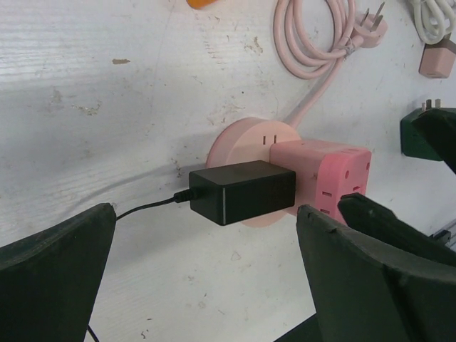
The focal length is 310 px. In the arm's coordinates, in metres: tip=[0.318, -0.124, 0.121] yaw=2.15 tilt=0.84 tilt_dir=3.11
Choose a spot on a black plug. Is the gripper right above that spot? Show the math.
Black plug: at (242, 191)
Spot straight below the gripper: (131, 167)
Offset right in the picture: about 0.055 m
Offset up in the picture: about -0.010 m
Picture right, in the arm's axes = (cos(yaw), sin(yaw)) = (cos(2.15), sin(2.15)) = (-0.547, 0.837)
Picture up, in the arm's axes = (-sin(yaw), cos(yaw)) = (-0.837, -0.547)
Move = offset right * picture right + offset up * picture up = 0.055 * (-0.547, 0.837) + (-0.010) * (-0.837, -0.547) = (-0.022, 0.052) m
Goal = tip + move = (0.318, -0.124) + (-0.022, 0.052) = (0.296, -0.072) m
Length of the move = sqrt((-0.022)^2 + 0.052^2) = 0.056 m
Lined up (within 0.02 m)? 0.056 >= 0.02, so no
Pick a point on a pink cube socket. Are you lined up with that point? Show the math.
Pink cube socket: at (331, 174)
Spot straight below the gripper: (131, 167)
Offset right in the picture: about 0.110 m
Offset up in the picture: about 0.002 m
Picture right, in the arm's axes = (cos(yaw), sin(yaw)) = (cos(2.15), sin(2.15)) = (-0.547, 0.837)
Picture up, in the arm's axes = (-sin(yaw), cos(yaw)) = (-0.837, -0.547)
Move = offset right * picture right + offset up * picture up = 0.110 * (-0.547, 0.837) + 0.002 * (-0.837, -0.547) = (-0.062, 0.091) m
Goal = tip + move = (0.318, -0.124) + (-0.062, 0.091) = (0.256, -0.033) m
Length of the move = sqrt((-0.062)^2 + 0.091^2) = 0.110 m
Lined up (within 0.02 m)? 0.110 >= 0.02, so no
